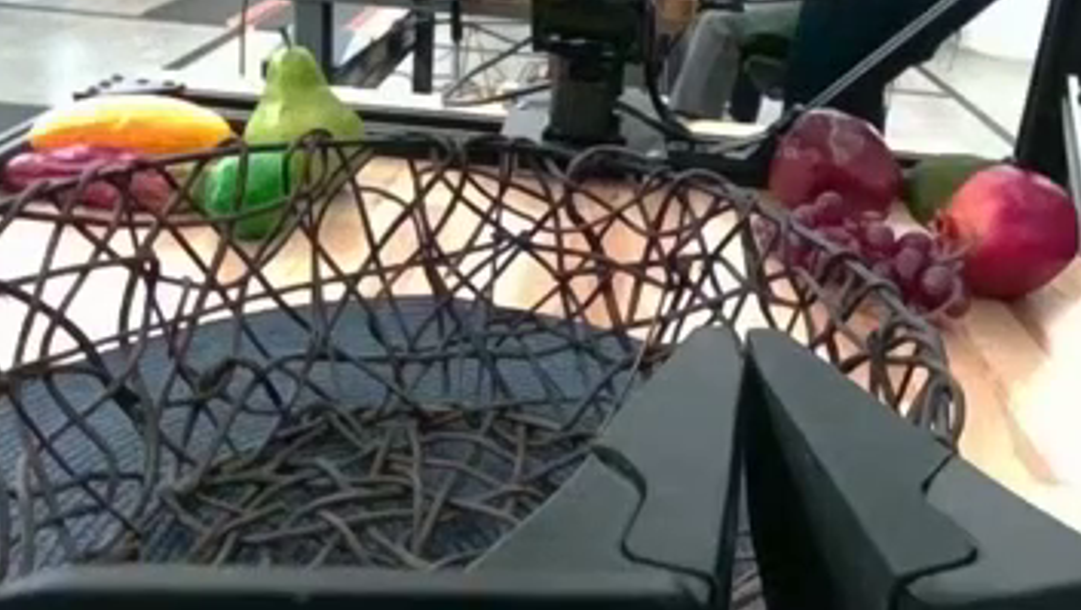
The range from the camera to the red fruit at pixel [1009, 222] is 58.7cm.
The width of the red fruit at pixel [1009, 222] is 7.5cm.
